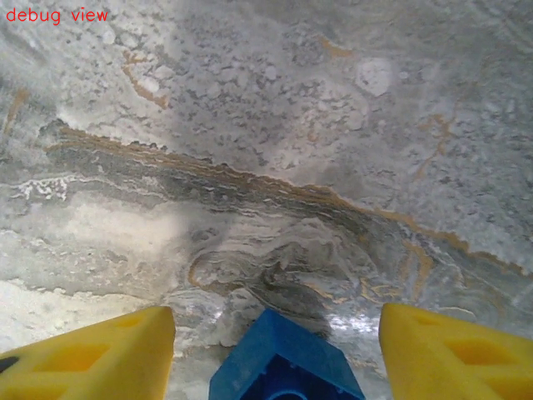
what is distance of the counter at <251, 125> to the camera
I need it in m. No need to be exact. 0.09m.
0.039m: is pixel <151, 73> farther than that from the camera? Yes.
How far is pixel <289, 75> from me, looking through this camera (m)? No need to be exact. 0.09m.
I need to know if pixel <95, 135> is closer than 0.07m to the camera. No.
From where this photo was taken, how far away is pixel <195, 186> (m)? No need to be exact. 0.09m.
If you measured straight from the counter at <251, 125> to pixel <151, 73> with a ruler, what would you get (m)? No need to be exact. 0.03m.
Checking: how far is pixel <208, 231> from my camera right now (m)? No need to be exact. 0.10m.
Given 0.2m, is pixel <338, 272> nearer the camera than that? Yes.
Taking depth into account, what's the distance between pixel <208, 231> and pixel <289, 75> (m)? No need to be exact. 0.05m.
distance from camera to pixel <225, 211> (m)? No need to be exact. 0.10m.
